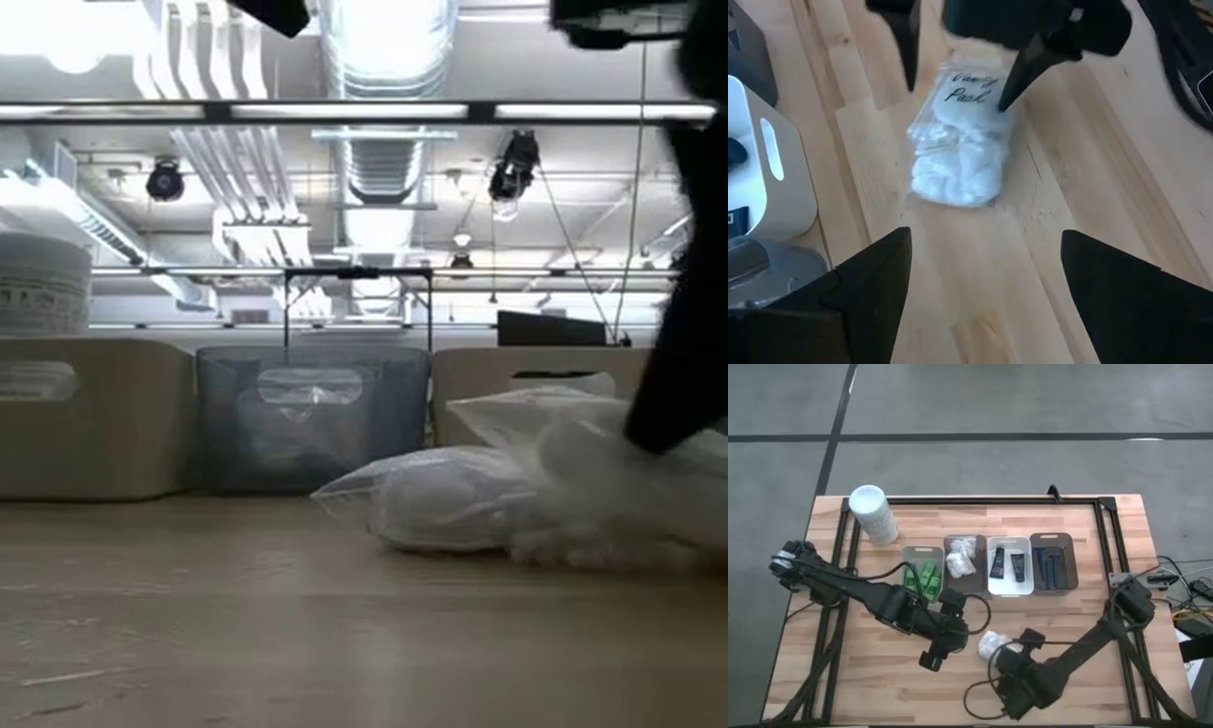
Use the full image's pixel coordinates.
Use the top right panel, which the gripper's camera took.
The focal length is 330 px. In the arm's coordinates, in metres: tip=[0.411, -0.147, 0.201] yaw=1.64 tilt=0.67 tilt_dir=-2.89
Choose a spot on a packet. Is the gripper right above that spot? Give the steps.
Packet: pixel (957, 153)
Where the gripper would land: (1000, 271)
Gap right in the image ≈ -0.031 m
Gap up in the image ≈ 0.097 m
Image right, in the arm's axes = (cos(yaw), sin(yaw)) = (cos(1.64), sin(1.64)) = (-0.069, 0.998)
Image up, in the arm's axes = (-sin(yaw), cos(yaw)) = (-0.998, -0.069)
Move = gap right × image right + gap up × image up = -0.031 × (-0.069, 0.998) + 0.097 × (-0.998, -0.069) = (-0.095, -0.038) m
New position = tip + move = (0.411, -0.147) + (-0.095, -0.038) = (0.316, -0.185) m
Length of the move = √((-0.095)² + (-0.038)²) = 0.102 m
Lined up (within 0.02 m)? 0.102 ≥ 0.02, so no
